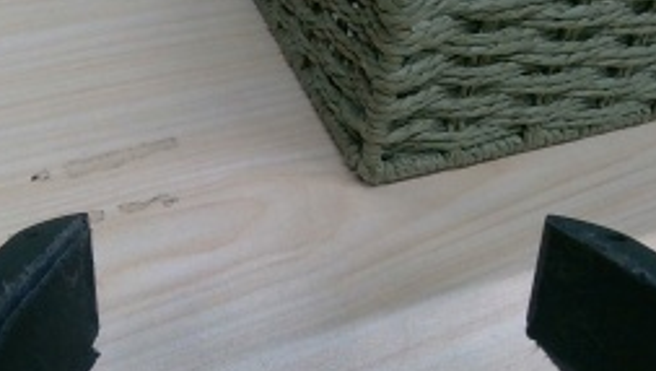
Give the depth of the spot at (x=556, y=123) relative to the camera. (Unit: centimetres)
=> 20.6 cm
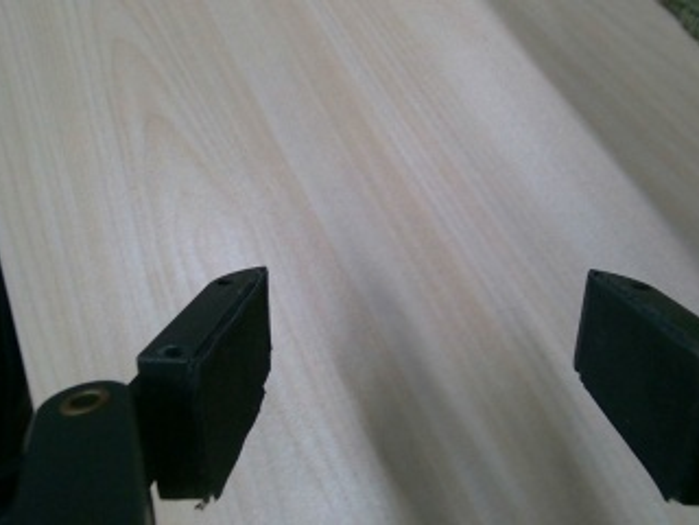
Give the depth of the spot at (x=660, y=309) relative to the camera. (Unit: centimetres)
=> 7.5 cm
